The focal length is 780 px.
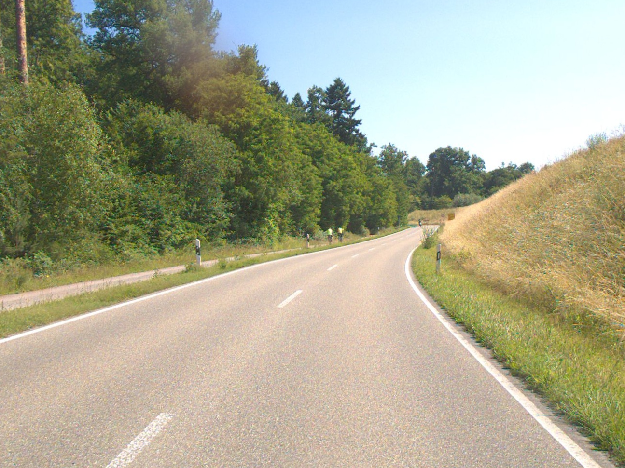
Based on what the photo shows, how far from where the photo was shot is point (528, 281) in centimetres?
1621

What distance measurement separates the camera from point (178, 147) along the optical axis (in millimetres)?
48566

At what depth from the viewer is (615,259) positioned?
15.2 metres

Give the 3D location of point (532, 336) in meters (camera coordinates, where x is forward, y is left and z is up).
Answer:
(9.76, -2.78, -1.23)

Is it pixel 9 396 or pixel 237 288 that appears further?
pixel 237 288

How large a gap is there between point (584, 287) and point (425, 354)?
4741mm

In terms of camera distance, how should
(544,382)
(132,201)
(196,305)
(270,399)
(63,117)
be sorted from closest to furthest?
(270,399) < (544,382) < (196,305) < (63,117) < (132,201)

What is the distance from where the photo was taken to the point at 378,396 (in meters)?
7.16

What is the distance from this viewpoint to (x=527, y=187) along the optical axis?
118ft

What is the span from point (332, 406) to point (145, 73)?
73.5 meters

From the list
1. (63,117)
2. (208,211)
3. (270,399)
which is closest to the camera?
(270,399)

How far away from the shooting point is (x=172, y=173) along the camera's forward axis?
5188cm

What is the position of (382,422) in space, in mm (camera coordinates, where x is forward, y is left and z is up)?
(6157, -558, -1423)

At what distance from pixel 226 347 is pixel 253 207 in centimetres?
5201

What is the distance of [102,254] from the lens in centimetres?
3519

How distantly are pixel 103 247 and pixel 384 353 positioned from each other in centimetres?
2754

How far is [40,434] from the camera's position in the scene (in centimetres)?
574

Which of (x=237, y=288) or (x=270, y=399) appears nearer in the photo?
(x=270, y=399)

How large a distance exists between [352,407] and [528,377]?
7.84 ft

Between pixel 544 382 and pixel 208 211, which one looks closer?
pixel 544 382

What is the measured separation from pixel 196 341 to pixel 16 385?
10.2 feet

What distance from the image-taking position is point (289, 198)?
229ft

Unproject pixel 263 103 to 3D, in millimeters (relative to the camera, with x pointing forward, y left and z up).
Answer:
(60539, 3755, 9649)
